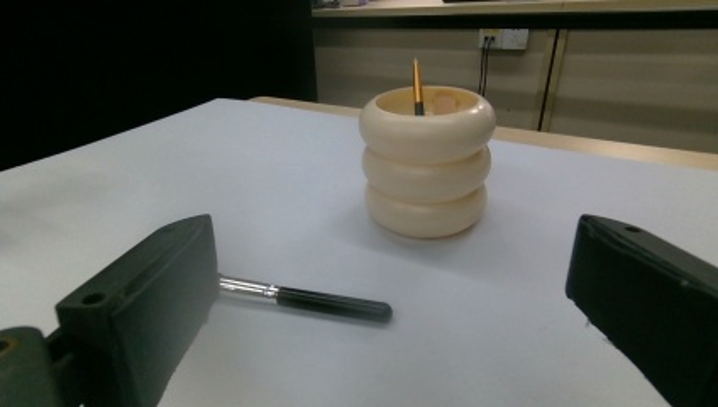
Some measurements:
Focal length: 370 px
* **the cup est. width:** 95 millimeters
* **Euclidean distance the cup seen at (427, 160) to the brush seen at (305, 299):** 122 millimeters
